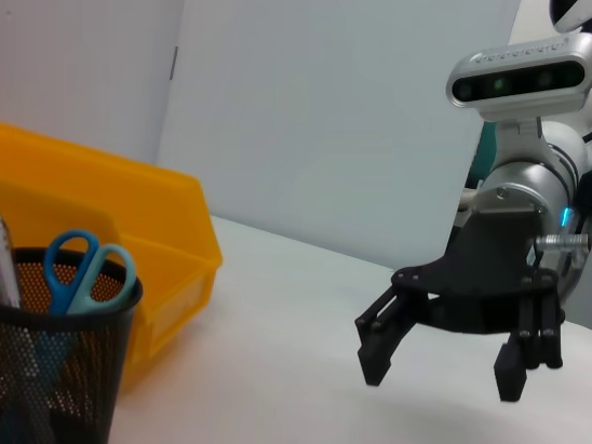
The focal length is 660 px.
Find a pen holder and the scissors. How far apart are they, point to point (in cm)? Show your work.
Pen holder: pixel (49, 368), depth ≈ 29.9 cm
Scissors: pixel (72, 298), depth ≈ 34.5 cm
Difference in the image plane ≈ 2.5 cm
Depth difference = 34.5 - 29.9 = 4.6 cm
Total distance = √(difference in the image plane² + depth difference²) = √(2.5² + 4.6²) = 5.2 cm
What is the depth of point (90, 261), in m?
0.349
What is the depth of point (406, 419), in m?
0.477
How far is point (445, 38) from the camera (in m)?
0.788
